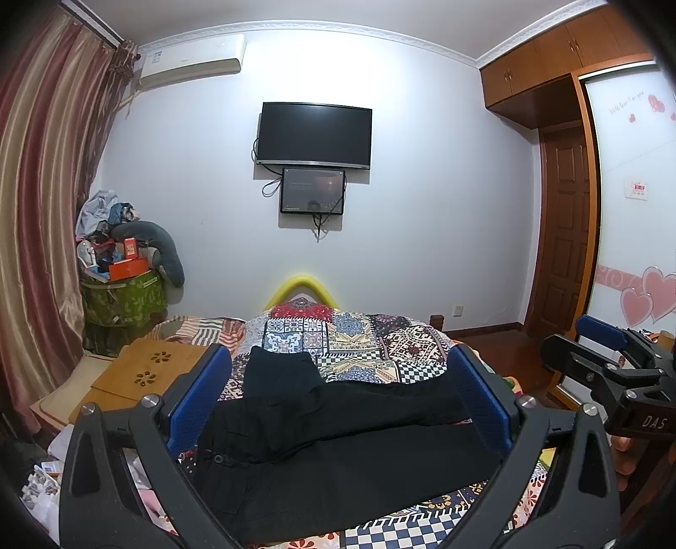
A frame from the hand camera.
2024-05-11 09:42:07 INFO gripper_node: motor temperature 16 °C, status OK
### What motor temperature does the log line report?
16 °C

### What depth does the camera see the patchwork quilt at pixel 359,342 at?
0.87 metres from the camera.

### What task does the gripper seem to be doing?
Probably folding dark clothing.

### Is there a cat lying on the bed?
No, there isn't.

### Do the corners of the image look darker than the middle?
Yes, the corners are dark.

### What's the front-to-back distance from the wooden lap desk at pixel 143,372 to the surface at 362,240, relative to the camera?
The surface at 362,240 is 1.15 metres farther back.

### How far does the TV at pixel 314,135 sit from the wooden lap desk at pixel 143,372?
Approximately 1.54 metres.

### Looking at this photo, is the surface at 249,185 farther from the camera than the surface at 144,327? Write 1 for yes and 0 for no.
1

